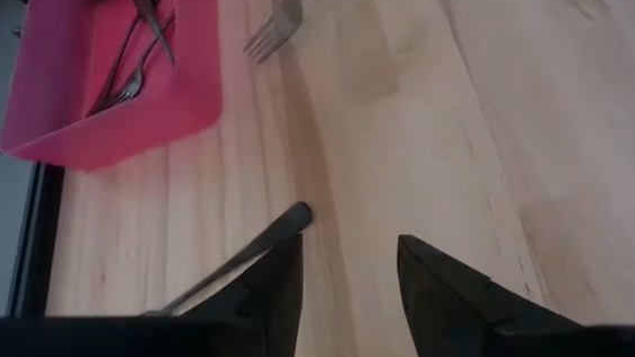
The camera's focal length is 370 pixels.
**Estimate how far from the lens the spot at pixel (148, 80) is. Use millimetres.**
Its depth is about 375 millimetres.

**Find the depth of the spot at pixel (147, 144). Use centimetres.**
Somewhere near 33.2 centimetres.

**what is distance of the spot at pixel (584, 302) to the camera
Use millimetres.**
Close to 183 millimetres.

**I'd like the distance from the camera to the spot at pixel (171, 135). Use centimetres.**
It's 32.5 centimetres away.

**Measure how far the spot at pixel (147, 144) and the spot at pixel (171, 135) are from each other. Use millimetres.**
Close to 26 millimetres.

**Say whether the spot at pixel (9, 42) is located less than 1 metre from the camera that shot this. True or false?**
false

